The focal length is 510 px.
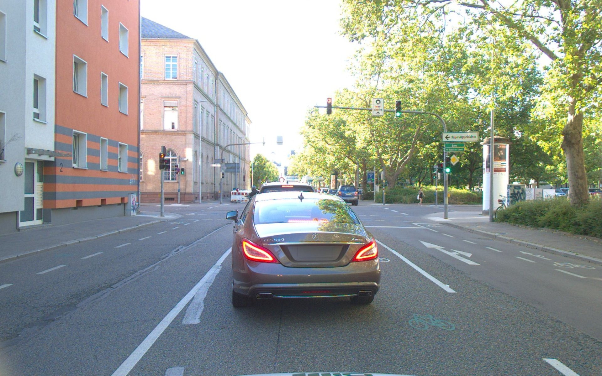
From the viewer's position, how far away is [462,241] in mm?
15330

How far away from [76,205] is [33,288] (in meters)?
12.4

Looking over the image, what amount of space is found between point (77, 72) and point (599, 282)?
19391mm

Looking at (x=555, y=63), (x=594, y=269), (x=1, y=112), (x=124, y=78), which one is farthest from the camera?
(x=124, y=78)

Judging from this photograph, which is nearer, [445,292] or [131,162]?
[445,292]

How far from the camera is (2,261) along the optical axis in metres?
10.6

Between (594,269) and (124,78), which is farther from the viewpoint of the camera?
(124,78)

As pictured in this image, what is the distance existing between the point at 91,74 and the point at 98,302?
16169 mm

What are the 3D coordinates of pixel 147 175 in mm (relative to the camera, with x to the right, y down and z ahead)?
(-13772, -755, 44030)

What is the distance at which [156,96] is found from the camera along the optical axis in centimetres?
4411

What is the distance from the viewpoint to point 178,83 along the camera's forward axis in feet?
145

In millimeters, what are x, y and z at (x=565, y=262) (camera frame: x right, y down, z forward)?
(5826, 1655, 11382)

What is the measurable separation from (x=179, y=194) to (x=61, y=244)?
101 ft

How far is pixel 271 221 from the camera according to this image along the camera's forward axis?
20.3 feet

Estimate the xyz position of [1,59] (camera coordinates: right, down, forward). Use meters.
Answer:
(-8.83, -3.47, 14.69)

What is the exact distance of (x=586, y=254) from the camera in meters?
12.2

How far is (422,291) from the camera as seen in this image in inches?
302

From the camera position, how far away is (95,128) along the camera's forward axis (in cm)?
2124

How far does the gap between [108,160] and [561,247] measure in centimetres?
1840

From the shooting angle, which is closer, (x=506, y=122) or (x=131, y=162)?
(x=131, y=162)

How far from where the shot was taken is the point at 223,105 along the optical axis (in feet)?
200

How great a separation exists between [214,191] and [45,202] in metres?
37.9

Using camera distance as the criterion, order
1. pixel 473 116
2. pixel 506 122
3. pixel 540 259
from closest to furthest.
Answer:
pixel 540 259 → pixel 506 122 → pixel 473 116
